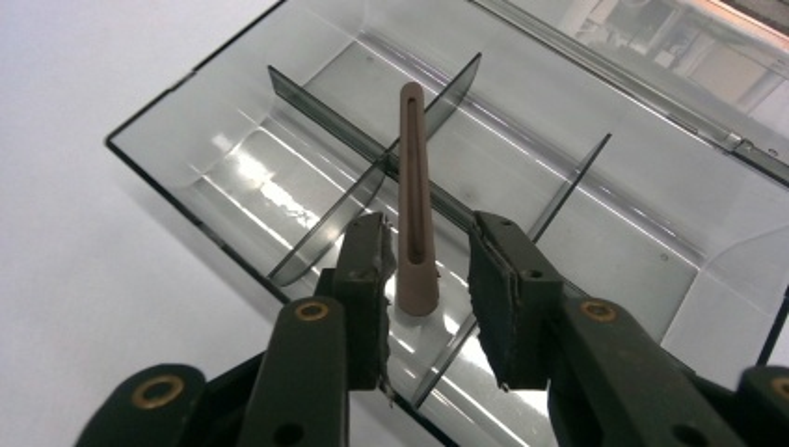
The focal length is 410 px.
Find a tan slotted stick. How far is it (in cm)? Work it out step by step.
Location: (414, 203)
Edges: (416, 84), (416, 315)
Apparent size = 315 - 84 = 231 px
Actual size ≈ 8.0 cm
Distance from the camera = focal length × actual size / apparent size = 410 × 8.0 / 231 = 14.2 cm
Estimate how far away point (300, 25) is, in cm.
16.0
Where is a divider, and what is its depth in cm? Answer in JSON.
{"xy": [319, 110], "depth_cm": 15.9}
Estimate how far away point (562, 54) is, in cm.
14.4
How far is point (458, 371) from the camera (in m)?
0.144
